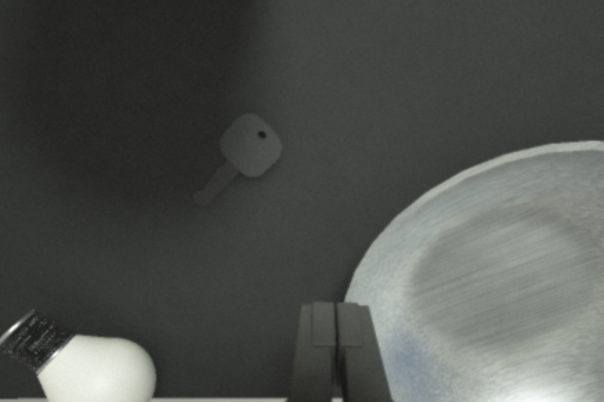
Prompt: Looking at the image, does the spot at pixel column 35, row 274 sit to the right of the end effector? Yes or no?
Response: no

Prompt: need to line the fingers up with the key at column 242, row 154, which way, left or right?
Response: left

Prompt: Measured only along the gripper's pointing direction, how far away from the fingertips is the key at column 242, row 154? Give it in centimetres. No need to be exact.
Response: 8 centimetres

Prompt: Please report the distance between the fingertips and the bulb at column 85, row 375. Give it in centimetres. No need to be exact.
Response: 15 centimetres

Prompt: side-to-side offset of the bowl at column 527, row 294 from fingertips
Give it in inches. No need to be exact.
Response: 4 inches to the right

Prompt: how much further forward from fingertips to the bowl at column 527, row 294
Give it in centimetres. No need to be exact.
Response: 6 centimetres

